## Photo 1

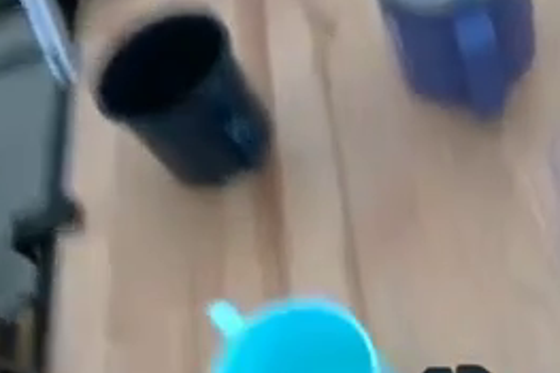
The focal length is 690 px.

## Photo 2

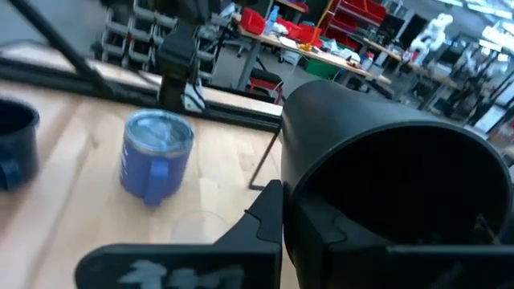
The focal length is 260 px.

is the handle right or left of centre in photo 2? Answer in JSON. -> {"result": "left"}
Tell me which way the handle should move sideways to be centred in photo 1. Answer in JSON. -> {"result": "left"}
